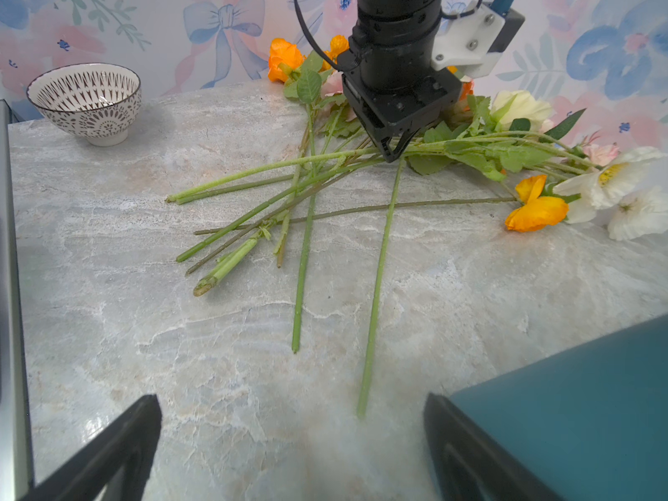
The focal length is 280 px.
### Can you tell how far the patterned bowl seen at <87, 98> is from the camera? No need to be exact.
0.36m

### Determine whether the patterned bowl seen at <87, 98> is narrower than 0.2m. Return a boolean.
true

